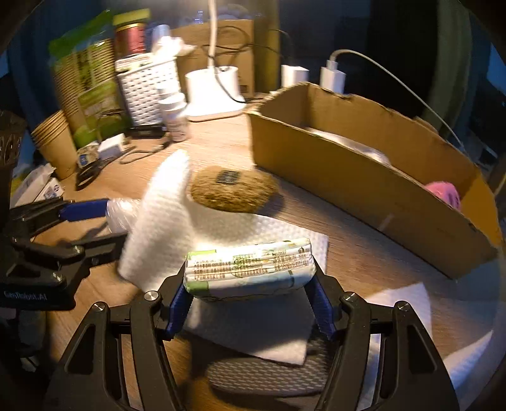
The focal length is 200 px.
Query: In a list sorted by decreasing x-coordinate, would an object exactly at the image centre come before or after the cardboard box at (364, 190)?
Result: after
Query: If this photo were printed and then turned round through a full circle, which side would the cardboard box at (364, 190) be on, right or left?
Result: right
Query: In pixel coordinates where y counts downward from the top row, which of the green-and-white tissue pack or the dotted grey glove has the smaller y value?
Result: the green-and-white tissue pack
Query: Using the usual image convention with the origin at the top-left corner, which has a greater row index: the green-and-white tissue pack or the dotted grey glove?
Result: the dotted grey glove
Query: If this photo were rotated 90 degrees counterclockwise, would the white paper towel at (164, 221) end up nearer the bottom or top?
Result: bottom
